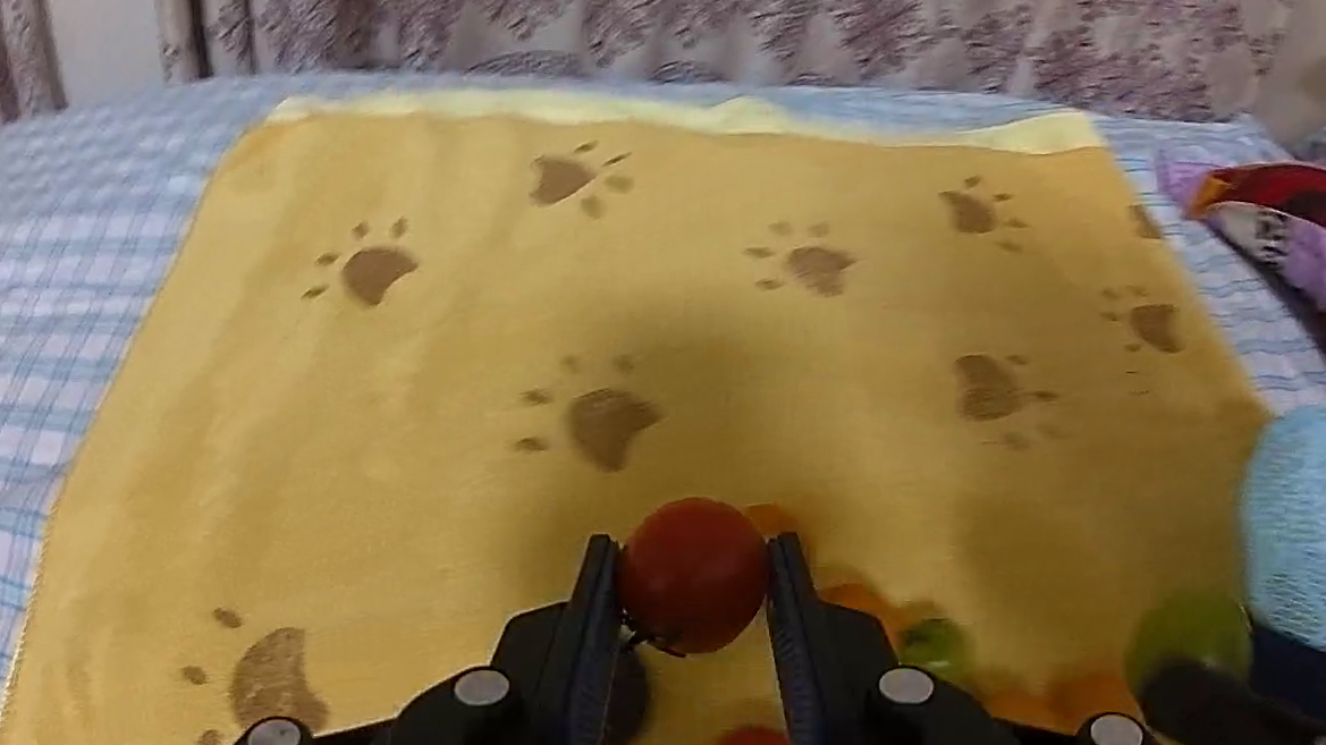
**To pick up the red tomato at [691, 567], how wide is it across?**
24 millimetres

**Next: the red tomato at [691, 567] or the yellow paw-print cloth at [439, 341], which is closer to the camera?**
the red tomato

